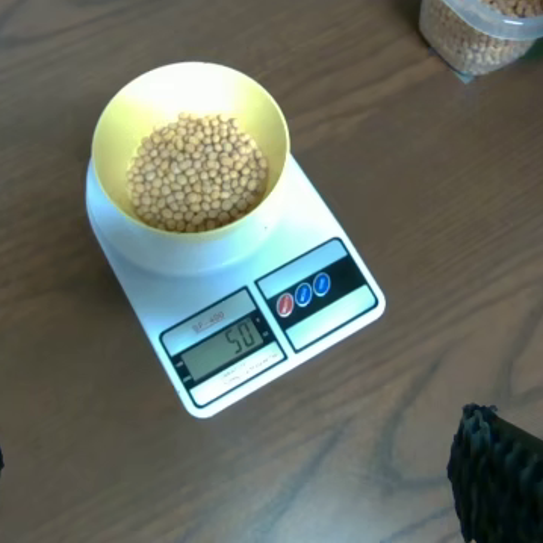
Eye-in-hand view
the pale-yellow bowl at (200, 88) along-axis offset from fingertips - 277 mm.
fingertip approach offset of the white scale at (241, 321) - 208 mm.
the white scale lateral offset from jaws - Right by 10 mm.
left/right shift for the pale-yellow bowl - Left by 17 mm.
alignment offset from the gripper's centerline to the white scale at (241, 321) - Right by 10 mm, down by 101 mm.
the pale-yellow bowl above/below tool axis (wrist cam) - Up by 38 mm.
